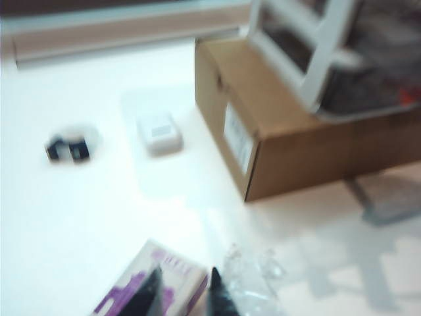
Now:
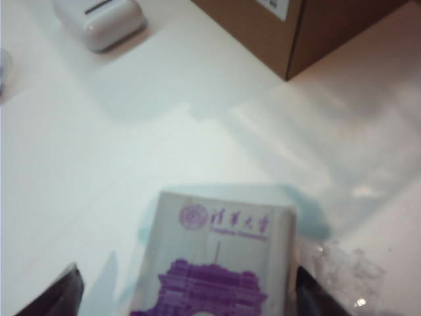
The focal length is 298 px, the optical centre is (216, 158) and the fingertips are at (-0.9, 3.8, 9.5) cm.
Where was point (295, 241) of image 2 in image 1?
[202, 287]
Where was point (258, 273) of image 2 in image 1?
[176, 289]
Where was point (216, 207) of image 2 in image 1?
[169, 254]
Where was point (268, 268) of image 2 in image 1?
[181, 289]
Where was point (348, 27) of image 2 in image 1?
[288, 184]
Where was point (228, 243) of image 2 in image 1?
[167, 273]
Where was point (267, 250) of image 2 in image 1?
[184, 282]
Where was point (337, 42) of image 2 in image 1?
[281, 190]
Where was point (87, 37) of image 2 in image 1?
[147, 147]
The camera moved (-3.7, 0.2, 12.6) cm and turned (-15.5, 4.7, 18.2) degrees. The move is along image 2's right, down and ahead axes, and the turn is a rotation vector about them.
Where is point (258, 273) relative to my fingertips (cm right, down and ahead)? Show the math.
Same point in image 1: (176, 289)
Lens distortion: small
Without the rotation = (176, 289) rotated by (15.5, -4.7, -18.2) degrees = (183, 212)
Shift in x = 183 - 258 = -75 px
Pixels from centre = 183 - 216 = -33 px
Depth = (focal length × move right - pixels from centre × move ahead) / shift = (298 × (-3.7) - (-33) × 12.6) / (-75) = (-1102.6 - (-415.8)) / (-75) = -686.8 / (-75) = 9.2 cm
Right of the camera = (x - centre x) × depth / focal length = (258 - 216) × 9.2 / 298 = 1.3 cm
Down from the camera = (y - centre y) × depth / focal length = (273 - 158) × 9.2 / 298 = 3.6 cm
From the fingertips = (right, down, depth) - fingertips = (1.3, 3.6, 9.2) - (-0.9, 3.8, 9.5) = (2.2, -0.2, -0.3) cm
If I closed now, would that point be between the fingertips? maybe
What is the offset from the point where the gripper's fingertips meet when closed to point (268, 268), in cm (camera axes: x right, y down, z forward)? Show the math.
Same point in image 1: (181, 289)
Lens distortion: small
Without the rotation = (181, 289) rotated by (15.5, -4.7, -18.2) degrees = (188, 210)
Shift in x = 188 - 268 = -80 px
Pixels from centre = 188 - 216 = -28 px
Depth = (focal length × move right - pixels from centre × move ahead) / shift = (298 × (-3.7) - (-28) × 12.6) / (-80) = (-1102.6 - (-352.8)) / (-80) = -749.8 / (-80) = 9.4 cm
Right of the camera = (x - centre x) × depth / focal length = (268 - 216) × 9.4 / 298 = 1.6 cm
Down from the camera = (y - centre y) × depth / focal length = (268 - 158) × 9.4 / 298 = 3.5 cm
From the fingertips = (right, down, depth) - fingertips = (1.6, 3.5, 9.4) - (-0.9, 3.8, 9.5) = (2.5, -0.3, -0.1) cm
If I closed now, would that point be between the fingertips? maybe
